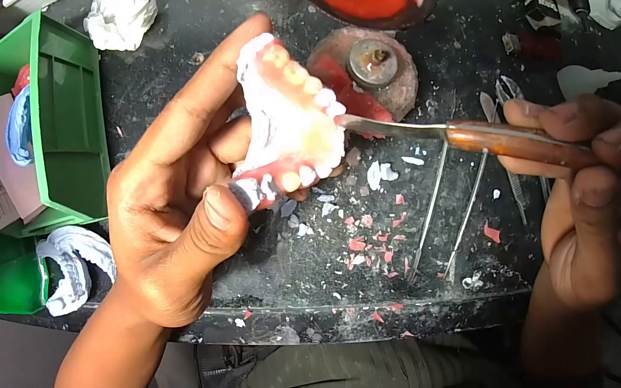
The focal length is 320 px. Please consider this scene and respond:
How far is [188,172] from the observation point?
0.149m

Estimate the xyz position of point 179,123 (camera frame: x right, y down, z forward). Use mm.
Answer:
(-50, -29, 116)

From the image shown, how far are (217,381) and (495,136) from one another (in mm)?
416

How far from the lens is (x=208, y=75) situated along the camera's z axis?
114 mm

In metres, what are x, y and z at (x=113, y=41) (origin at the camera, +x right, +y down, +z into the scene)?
(-0.159, -0.138, 0.215)

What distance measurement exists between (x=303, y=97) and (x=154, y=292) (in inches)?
4.05

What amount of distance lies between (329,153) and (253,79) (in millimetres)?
44

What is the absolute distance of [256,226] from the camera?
24.8cm

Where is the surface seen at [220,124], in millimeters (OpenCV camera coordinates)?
(-44, -36, 157)

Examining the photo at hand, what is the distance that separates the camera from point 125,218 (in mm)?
122

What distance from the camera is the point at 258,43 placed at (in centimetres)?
11.2

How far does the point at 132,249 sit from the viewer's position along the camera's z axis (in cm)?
12.6

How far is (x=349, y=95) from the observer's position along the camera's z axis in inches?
7.39

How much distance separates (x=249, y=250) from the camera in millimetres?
249

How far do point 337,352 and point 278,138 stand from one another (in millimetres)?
237

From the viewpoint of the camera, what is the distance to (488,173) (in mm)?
254
